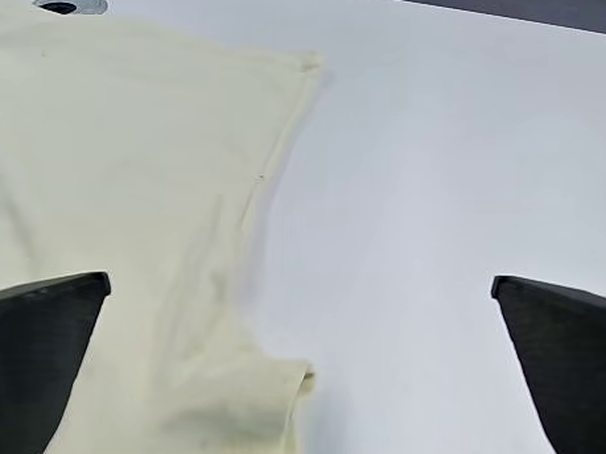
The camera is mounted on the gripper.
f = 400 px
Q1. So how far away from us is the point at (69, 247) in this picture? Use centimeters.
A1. 20.0

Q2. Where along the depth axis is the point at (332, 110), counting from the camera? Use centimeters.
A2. 28.9

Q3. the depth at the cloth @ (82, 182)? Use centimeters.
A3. 22.9

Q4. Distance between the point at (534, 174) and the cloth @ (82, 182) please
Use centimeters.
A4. 27.5

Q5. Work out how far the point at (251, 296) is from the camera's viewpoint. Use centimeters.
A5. 18.9

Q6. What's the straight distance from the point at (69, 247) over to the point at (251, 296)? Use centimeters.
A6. 9.5

